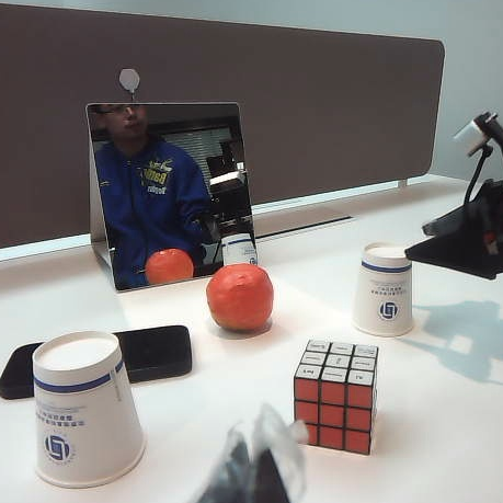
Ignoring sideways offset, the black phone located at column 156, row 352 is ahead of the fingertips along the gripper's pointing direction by 30 cm.
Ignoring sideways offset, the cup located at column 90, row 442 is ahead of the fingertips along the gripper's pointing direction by 16 cm.
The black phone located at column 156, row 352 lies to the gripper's left.
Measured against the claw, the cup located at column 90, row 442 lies left.
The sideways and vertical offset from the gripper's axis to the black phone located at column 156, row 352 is 13 cm to the left and 23 cm down.
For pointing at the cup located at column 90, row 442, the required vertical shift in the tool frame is down.
